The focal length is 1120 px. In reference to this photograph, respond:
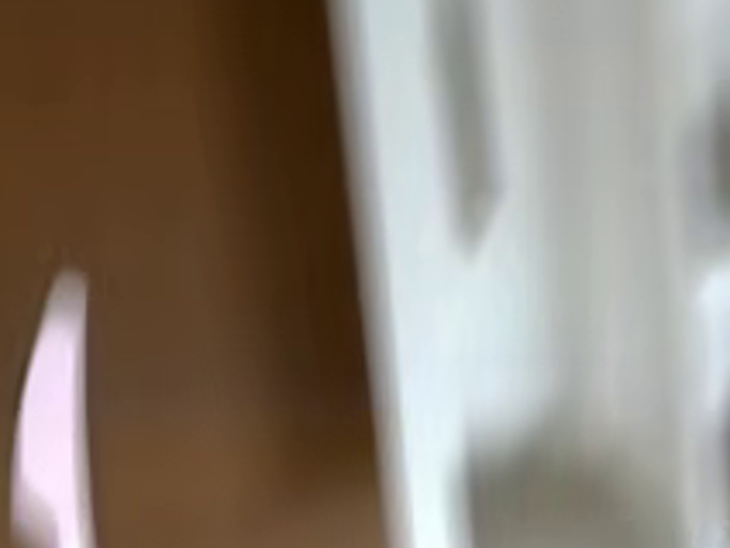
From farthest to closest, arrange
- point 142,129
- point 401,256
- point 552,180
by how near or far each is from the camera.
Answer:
point 552,180 → point 142,129 → point 401,256

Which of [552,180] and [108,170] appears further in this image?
[552,180]

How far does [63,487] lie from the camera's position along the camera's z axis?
0.365 m

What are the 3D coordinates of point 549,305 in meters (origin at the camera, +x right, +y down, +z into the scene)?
(0.059, 0.010, 0.383)

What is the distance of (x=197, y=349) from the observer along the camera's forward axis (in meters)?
0.365

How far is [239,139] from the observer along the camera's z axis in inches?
13.97

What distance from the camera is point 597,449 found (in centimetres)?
38.4

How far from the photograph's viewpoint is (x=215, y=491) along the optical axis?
375mm

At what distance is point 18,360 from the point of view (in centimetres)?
35.5

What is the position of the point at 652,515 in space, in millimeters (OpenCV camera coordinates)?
(87, 75, 365)

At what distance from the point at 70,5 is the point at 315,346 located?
0.442 feet

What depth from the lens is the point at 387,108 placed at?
12.47 inches

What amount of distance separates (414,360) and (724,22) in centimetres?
15.0

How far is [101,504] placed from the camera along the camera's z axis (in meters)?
0.369

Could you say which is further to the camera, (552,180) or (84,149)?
(552,180)

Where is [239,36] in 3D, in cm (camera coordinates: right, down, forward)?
(-4.0, -7.5, 34.9)

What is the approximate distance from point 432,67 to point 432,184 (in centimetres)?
3.7

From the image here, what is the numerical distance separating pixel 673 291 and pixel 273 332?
4.82 inches

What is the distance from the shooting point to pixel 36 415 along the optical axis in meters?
0.359

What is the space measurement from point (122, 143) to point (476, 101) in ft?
0.374

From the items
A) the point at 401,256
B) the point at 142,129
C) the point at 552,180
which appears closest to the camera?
the point at 401,256

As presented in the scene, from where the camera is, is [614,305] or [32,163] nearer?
[32,163]
